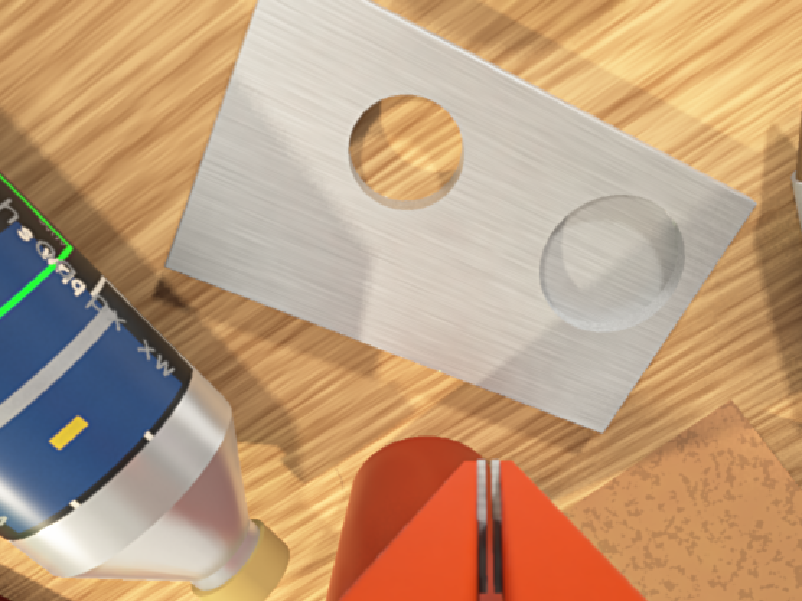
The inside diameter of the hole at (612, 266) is 1.8 in.
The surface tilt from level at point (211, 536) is 49°.
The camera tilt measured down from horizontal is 65°.
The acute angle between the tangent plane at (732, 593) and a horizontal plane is 21°.
